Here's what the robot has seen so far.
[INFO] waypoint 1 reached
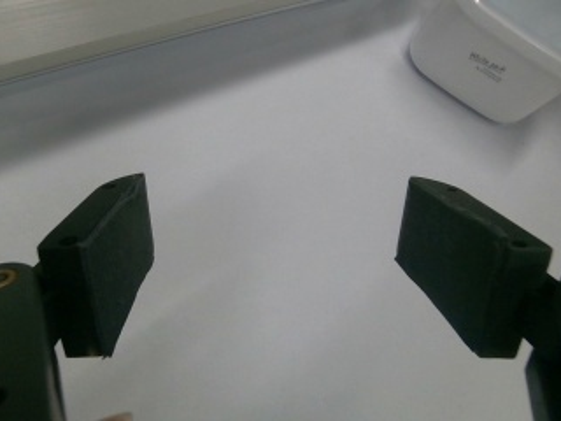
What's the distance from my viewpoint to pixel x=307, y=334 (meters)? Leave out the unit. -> 0.180
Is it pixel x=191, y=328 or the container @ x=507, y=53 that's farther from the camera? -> container @ x=507, y=53
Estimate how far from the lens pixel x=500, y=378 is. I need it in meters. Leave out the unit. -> 0.211
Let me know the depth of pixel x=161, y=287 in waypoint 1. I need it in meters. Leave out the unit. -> 0.164
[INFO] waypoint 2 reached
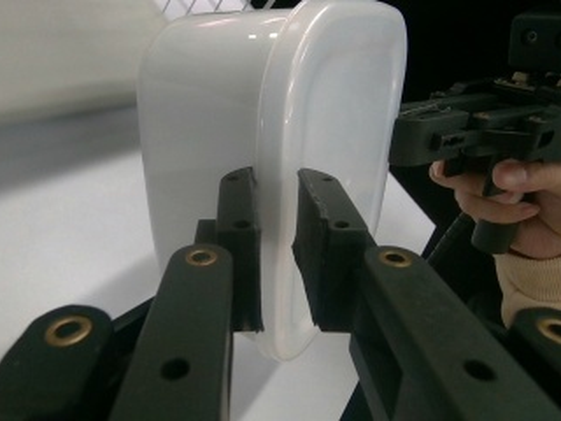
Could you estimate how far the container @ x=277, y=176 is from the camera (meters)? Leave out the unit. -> 0.118
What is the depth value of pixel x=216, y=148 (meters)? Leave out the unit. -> 0.140
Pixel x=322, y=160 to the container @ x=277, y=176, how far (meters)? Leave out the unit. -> 0.052
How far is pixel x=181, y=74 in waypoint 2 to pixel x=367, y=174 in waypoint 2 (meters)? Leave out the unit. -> 0.106
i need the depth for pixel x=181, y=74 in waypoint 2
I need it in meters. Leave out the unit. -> 0.138
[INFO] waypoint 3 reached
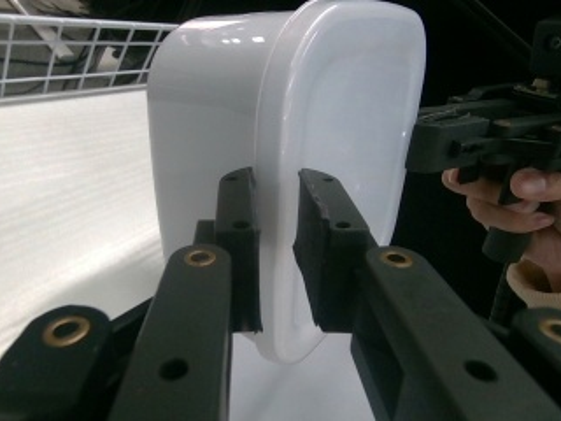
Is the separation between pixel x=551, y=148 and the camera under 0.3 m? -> yep
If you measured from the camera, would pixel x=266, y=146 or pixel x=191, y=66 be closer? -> pixel x=266, y=146
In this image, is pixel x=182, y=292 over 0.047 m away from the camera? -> yep
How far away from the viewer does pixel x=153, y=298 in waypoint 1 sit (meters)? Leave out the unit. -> 0.161
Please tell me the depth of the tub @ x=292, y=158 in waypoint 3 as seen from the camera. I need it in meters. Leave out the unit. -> 0.118
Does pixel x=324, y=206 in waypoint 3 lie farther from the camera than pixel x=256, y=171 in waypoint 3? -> nope
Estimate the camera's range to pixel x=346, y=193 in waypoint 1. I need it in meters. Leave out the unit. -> 0.228
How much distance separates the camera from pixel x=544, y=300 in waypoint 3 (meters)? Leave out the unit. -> 0.272
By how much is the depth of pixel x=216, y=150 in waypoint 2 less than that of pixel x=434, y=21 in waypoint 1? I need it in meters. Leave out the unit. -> 0.150
